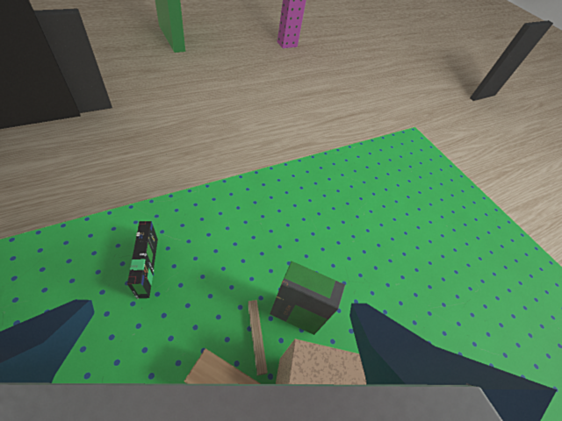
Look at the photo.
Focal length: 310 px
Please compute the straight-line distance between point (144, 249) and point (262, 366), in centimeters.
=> 17
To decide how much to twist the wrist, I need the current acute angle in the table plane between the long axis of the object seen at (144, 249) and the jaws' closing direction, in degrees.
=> 84
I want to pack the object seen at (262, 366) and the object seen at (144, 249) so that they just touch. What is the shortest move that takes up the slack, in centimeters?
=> 11
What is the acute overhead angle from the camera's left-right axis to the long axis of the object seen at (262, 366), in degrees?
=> 79
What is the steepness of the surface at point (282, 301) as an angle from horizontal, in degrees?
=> 90
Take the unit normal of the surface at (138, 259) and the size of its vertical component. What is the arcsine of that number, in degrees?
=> 90
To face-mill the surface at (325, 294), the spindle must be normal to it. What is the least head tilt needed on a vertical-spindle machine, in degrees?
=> 0
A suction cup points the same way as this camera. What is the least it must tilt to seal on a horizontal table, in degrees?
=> 37
